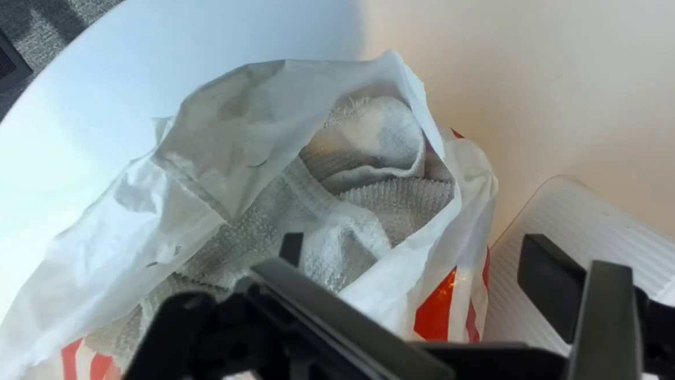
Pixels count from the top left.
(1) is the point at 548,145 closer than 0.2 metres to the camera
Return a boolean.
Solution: False
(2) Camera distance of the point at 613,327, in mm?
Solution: About 93 millimetres
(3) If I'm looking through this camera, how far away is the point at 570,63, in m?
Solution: About 0.385 metres
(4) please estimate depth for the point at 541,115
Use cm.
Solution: About 39.9 centimetres
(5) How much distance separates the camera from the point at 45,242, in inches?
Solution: About 15.0 inches
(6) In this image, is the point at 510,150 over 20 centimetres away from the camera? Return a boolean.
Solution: True
